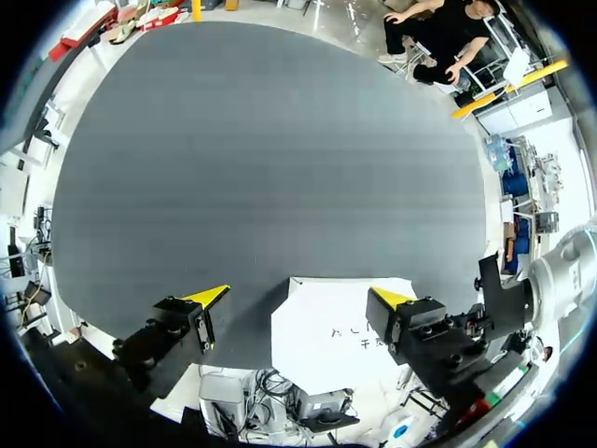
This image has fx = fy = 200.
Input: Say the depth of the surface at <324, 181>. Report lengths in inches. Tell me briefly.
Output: In this image, the depth of the surface at <324, 181> is roughly 11.5 inches.
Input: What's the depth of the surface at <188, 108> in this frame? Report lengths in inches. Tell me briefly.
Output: The surface at <188, 108> lies at roughly 9.5 inches from the camera.
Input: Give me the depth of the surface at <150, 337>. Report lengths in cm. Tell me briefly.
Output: From the viewpoint of this photo, the surface at <150, 337> is 4.7 centimetres away.
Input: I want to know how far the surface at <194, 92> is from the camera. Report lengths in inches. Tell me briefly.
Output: The surface at <194, 92> is at a depth of 9.6 inches.
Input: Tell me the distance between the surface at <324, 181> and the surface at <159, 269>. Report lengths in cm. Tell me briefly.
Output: Straight-line distance, the surface at <324, 181> to the surface at <159, 269>: 27.3 centimetres.
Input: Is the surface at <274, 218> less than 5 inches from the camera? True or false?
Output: False.
